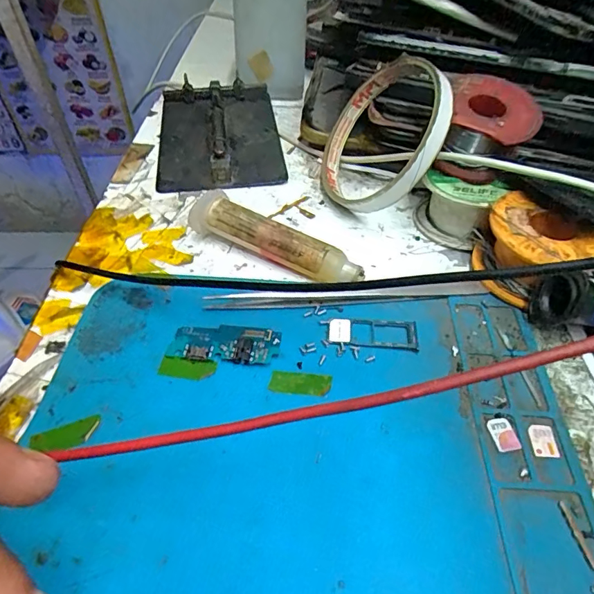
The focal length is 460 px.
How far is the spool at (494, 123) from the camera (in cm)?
23.3
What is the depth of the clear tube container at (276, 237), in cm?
22.6
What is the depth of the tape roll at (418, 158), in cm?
24.9
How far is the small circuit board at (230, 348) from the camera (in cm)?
19.3
